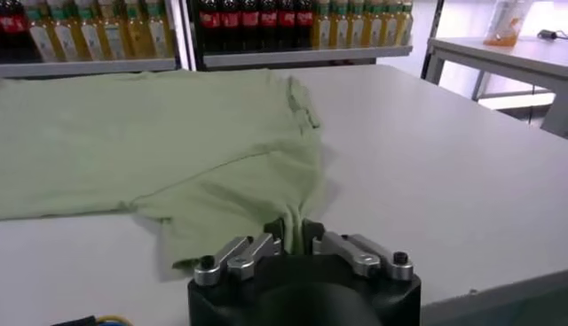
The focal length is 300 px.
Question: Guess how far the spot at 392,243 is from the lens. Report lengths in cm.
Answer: 22.2 cm.

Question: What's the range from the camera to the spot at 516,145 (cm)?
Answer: 36.2 cm.

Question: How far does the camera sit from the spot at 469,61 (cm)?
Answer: 97.0 cm.

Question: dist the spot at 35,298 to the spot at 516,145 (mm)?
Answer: 486 mm.

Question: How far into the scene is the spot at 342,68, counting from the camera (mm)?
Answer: 636 mm.

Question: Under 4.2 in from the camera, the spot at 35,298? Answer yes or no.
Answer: No.

